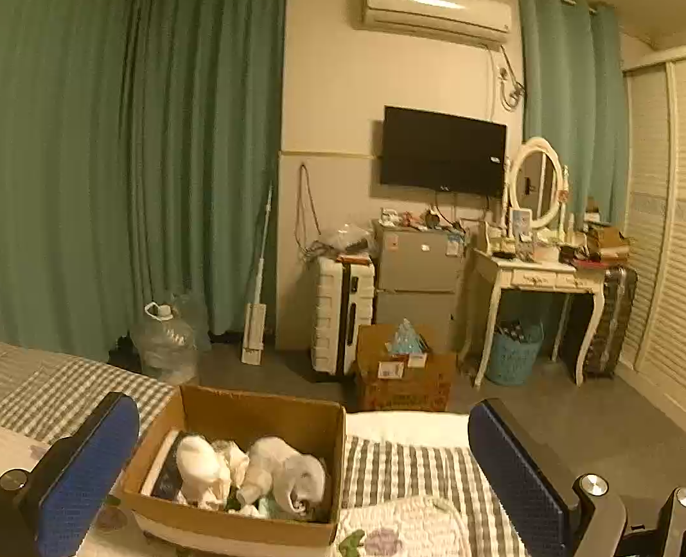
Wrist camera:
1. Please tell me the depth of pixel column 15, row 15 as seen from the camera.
85 centimeters.
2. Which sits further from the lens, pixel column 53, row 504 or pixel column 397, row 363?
Pixel column 397, row 363.
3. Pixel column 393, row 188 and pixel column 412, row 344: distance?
92 centimeters.
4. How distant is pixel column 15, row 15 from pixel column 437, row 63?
214 centimeters.
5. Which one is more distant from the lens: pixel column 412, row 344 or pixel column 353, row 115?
Pixel column 353, row 115.
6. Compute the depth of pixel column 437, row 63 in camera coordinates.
202 centimeters.
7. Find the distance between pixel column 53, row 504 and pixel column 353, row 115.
225 centimeters.
